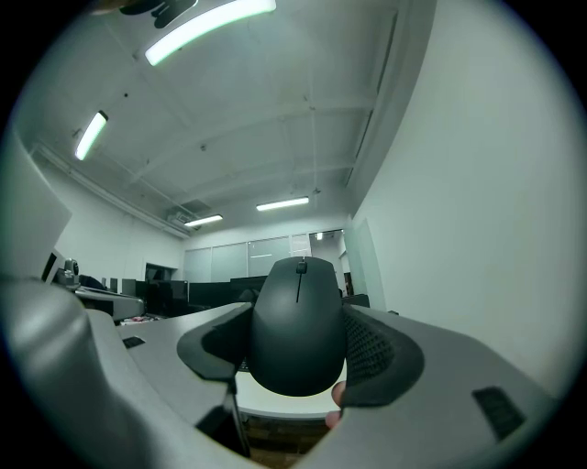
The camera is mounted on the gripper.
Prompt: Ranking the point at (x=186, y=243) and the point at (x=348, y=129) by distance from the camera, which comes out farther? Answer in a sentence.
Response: For the point at (x=186, y=243) versus the point at (x=348, y=129), the deeper object is the point at (x=186, y=243).

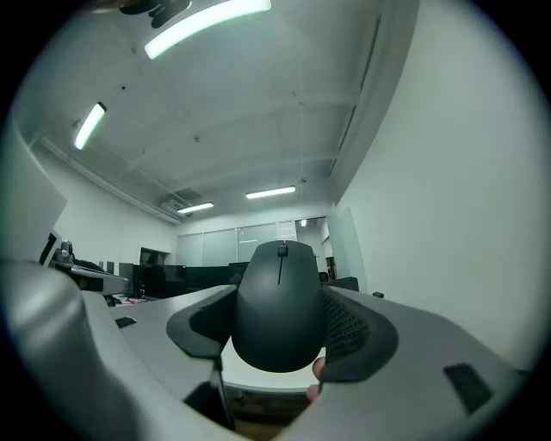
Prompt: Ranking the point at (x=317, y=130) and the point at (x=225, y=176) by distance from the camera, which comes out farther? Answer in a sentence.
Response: For the point at (x=317, y=130) versus the point at (x=225, y=176), the deeper object is the point at (x=225, y=176).

